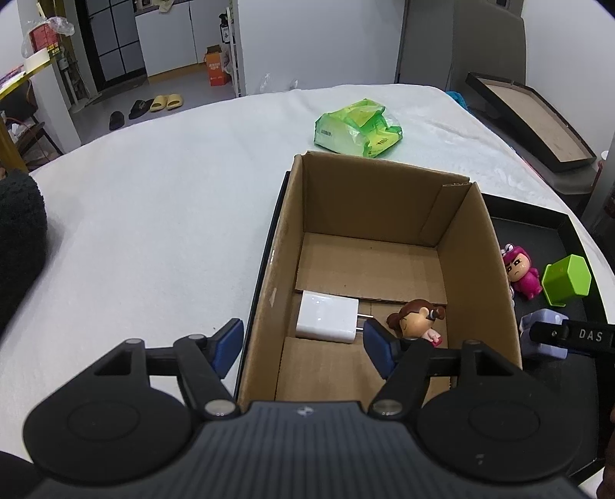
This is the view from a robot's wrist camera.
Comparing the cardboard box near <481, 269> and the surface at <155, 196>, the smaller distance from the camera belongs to the cardboard box near <481, 269>.
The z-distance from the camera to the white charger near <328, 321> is 0.207 m.
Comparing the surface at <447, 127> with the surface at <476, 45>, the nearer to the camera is the surface at <447, 127>.
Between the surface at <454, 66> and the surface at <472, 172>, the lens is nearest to the surface at <472, 172>.
